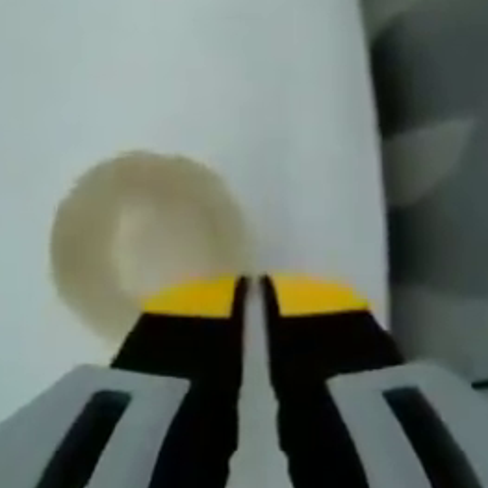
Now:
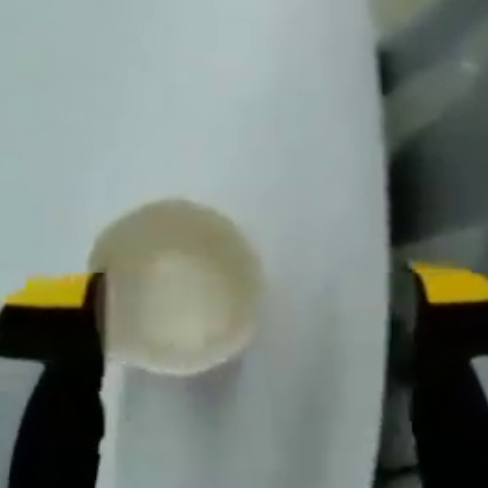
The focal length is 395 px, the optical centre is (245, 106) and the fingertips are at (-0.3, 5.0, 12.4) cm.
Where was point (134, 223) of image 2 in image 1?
[97, 185]
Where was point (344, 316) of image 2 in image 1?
[336, 235]
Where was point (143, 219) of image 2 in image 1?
[106, 179]
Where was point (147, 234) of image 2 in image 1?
[112, 194]
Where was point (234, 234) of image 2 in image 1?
[210, 181]
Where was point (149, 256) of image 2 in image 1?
[116, 224]
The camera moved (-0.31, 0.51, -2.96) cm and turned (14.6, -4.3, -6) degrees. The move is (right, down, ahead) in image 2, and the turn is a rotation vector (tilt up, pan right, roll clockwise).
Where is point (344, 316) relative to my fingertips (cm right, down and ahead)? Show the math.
In image 1: (336, 235)
Lens distortion: too large to triangulate
Depth by eye ~ 23.7 cm
Right of the camera ~ 6.7 cm
Down from the camera ~ 14.4 cm
Offset = (right, down, depth) - fingertips = (6.7, 14.4, 23.7) - (-0.3, 5.0, 12.4) = (7.0, 9.4, 11.3) cm
Between the fingers? no
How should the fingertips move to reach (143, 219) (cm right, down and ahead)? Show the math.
In image 1: (106, 179)
Lens distortion: too large to triangulate
Depth by eye ~ 15.9 cm
Right of the camera ~ -4.3 cm
Down from the camera ~ 4.8 cm
Offset = (right, down, depth) - fingertips = (-4.3, 4.8, 15.9) - (-0.3, 5.0, 12.4) = (-4.0, -0.2, 3.5) cm
Between the fingers? no
